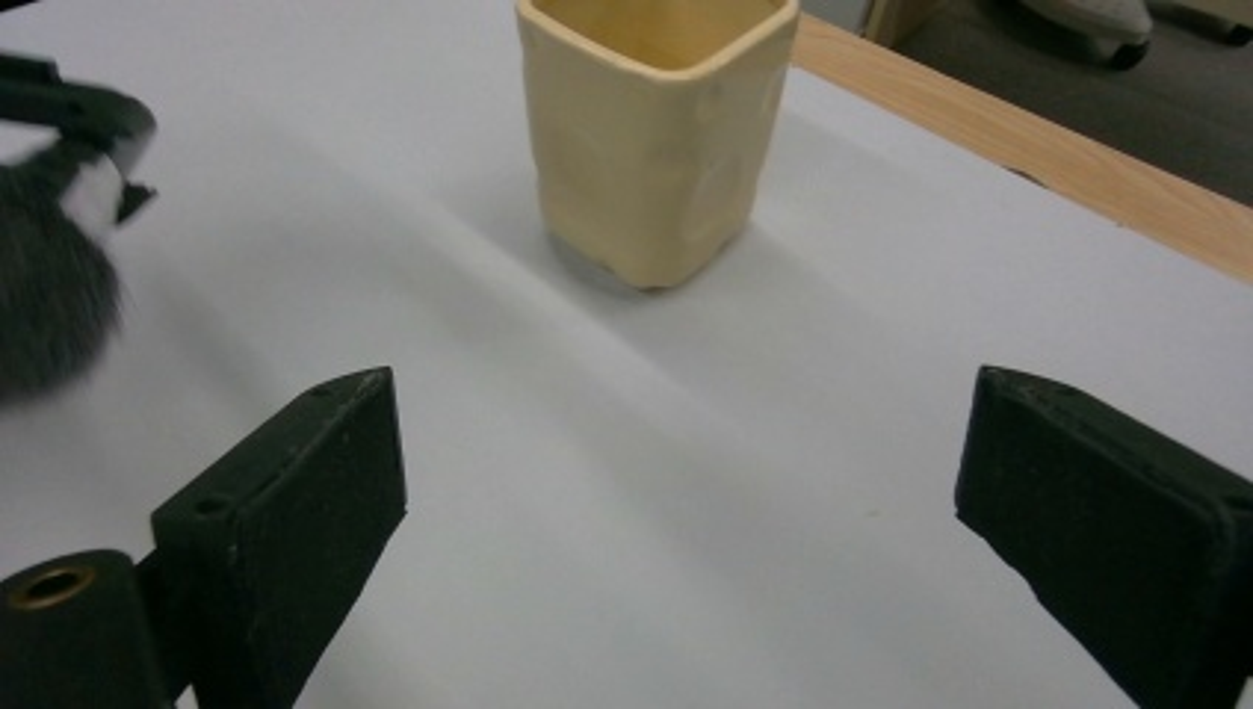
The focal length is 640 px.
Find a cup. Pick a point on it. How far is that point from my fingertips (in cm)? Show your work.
Where the fingertips would meet: at (676, 391), depth ≈ 11.2 cm
Cup: at (657, 134), depth ≈ 21.7 cm
Ahead = object depth - fingertip depth = 21.7 - 11.2 = 10.5 cm
Right of the fingertips ≈ 0.2 cm
Down from the fingertips ≈ -8.1 cm
Total distance = √(ahead² + right² + down²) = √(10.5² + 0.2² + (-8.1)²) = 13.3 cm
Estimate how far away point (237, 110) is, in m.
0.37
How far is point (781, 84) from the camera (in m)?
0.25
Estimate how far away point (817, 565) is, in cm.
22.7
